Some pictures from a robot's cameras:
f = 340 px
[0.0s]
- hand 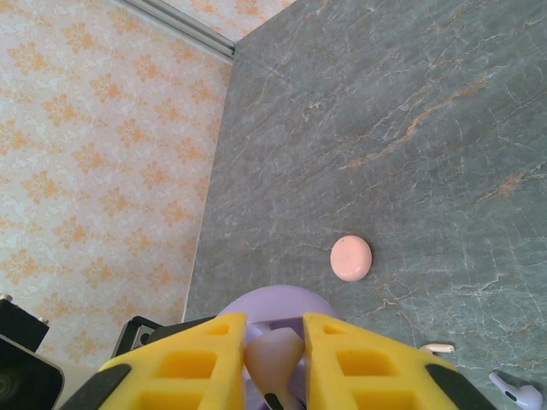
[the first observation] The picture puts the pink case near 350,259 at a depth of 353 mm.
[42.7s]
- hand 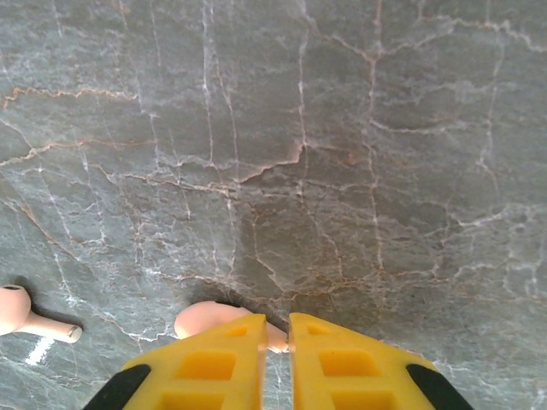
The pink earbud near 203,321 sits 97 mm from the camera.
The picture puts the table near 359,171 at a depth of 75 mm.
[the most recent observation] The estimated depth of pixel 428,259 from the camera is 79 mm.
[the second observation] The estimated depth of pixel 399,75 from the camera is 65 mm.
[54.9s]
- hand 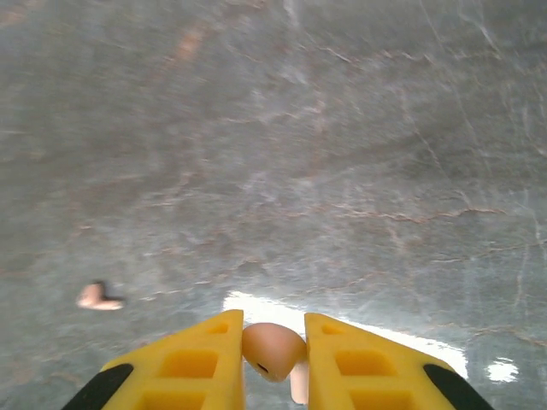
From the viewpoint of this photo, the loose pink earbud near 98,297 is 236 mm away.
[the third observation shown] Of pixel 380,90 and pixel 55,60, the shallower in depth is pixel 380,90.
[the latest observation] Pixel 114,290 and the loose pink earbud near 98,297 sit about 13 mm from each other.
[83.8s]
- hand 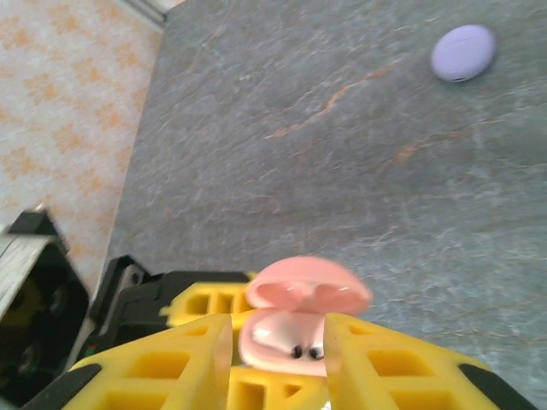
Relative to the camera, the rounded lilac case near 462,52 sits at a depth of 288 mm.
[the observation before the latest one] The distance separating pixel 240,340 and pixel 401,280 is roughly 103 mm.
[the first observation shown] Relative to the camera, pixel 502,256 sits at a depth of 263 mm.
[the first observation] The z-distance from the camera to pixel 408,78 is 365 mm.
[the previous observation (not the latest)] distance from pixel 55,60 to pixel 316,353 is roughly 265 mm
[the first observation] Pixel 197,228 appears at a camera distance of 773 mm.
